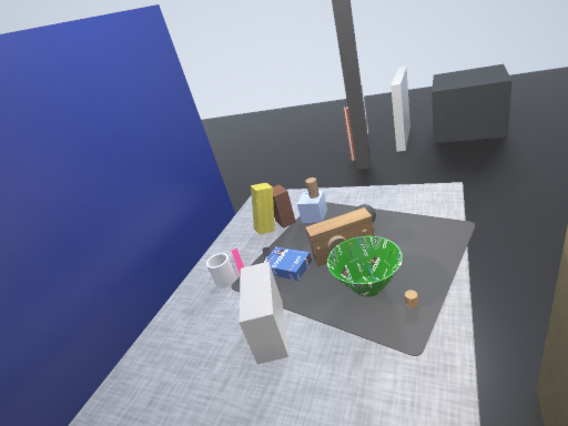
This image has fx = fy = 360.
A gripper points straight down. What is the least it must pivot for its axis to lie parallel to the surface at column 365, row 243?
26 deg
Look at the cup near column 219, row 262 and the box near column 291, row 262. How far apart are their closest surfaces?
3 in
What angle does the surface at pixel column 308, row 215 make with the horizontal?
90 deg
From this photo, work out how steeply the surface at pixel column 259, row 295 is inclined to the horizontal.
0 deg
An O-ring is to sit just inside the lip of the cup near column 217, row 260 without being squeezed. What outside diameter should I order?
2 in
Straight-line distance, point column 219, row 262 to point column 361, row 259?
13 in
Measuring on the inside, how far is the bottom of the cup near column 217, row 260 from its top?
2 in
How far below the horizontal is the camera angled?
30 deg
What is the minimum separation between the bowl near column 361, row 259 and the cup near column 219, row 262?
9 in
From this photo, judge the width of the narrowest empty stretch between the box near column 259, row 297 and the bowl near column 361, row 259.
4 in
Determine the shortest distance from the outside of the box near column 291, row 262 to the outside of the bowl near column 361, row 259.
4 in
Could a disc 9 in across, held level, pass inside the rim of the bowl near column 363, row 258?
No
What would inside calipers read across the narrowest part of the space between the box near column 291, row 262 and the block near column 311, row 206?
6 in
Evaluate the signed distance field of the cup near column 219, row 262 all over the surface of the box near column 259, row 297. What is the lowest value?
4 in
